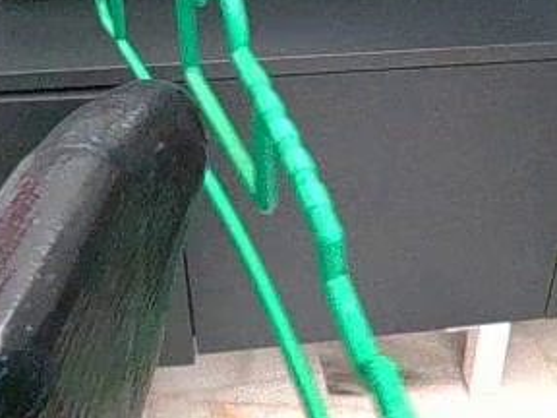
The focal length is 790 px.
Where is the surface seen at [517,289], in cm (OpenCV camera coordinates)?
(24.1, 8.1, 78.2)

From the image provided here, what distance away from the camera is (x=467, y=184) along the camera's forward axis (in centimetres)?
69.8

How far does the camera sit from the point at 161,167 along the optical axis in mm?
83

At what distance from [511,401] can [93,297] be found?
1.067 metres

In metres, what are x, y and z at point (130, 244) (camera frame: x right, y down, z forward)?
(-0.014, 0.003, 0.075)

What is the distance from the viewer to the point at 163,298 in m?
0.086

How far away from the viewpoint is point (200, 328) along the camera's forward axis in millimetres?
745

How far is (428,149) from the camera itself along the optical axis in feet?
2.192

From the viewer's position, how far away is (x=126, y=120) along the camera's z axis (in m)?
0.082

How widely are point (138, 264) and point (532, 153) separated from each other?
0.658 m

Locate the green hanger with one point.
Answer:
[267, 157]

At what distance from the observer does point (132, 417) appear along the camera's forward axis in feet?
0.258

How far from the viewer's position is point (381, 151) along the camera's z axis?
0.662 metres
